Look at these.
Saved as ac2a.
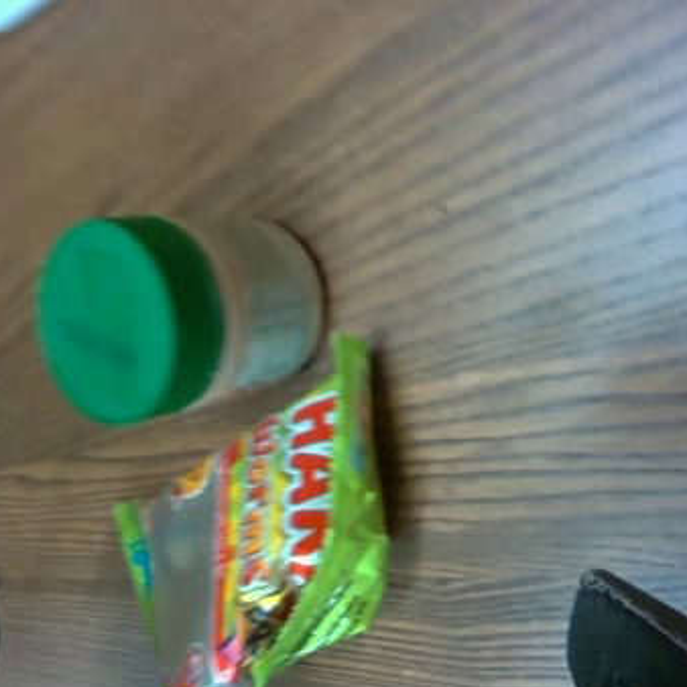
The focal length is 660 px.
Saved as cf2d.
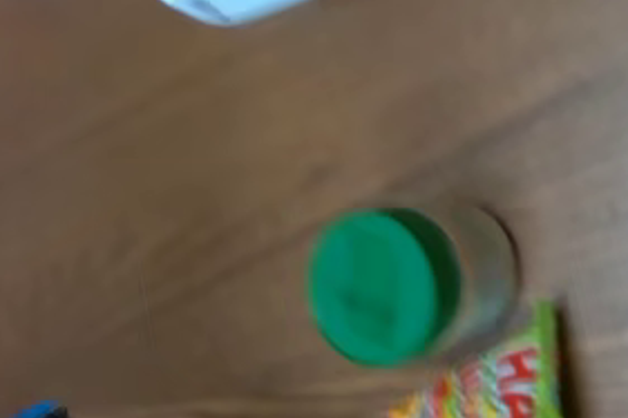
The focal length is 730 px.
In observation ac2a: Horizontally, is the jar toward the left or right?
left

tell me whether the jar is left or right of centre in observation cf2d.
right

